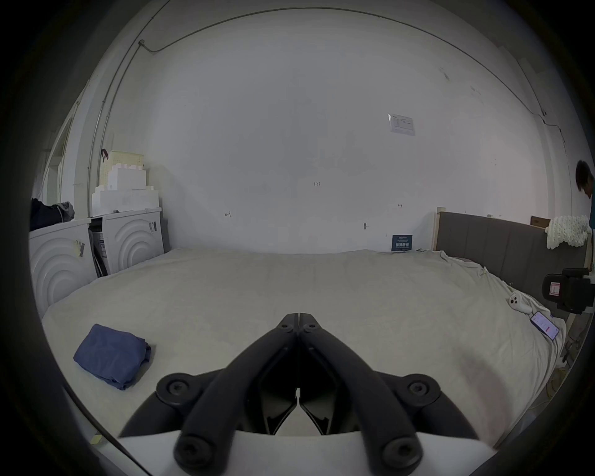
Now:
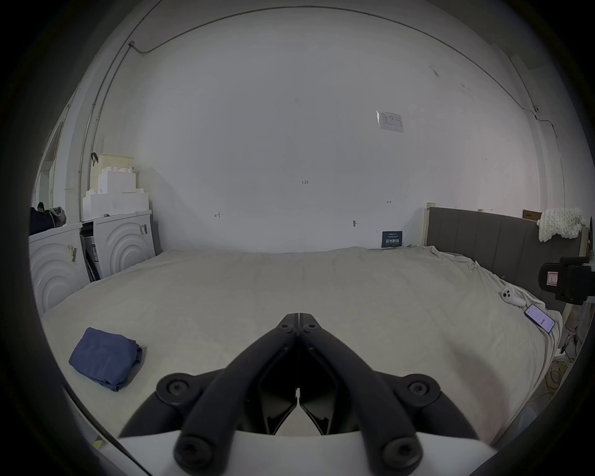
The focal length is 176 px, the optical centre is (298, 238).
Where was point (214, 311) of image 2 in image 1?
[225, 311]
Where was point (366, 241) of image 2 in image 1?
[376, 244]
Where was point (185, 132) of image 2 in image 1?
[196, 131]
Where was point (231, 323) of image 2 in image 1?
[242, 323]
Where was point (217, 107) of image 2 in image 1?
[229, 107]
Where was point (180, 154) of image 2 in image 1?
[191, 152]
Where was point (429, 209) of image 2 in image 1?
[440, 214]
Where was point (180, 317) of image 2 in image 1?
[190, 315]
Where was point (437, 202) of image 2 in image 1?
[447, 207]
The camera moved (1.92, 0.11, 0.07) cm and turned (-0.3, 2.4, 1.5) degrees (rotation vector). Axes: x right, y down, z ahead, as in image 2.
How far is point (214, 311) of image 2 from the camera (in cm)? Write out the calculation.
Same point in image 1: (225, 311)
Lens distortion: too large to triangulate
Depth by eye ≈ 47.2 cm
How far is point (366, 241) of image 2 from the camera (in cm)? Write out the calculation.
Same point in image 1: (376, 244)
Lens distortion: small
Without the rotation = (376, 244) rotated by (0.3, -2.4, -1.5) degrees = (367, 241)
Shift in x = 367 - 366 = 1 px, too small to triangulate
Depth by eye ≈ 120.8 cm
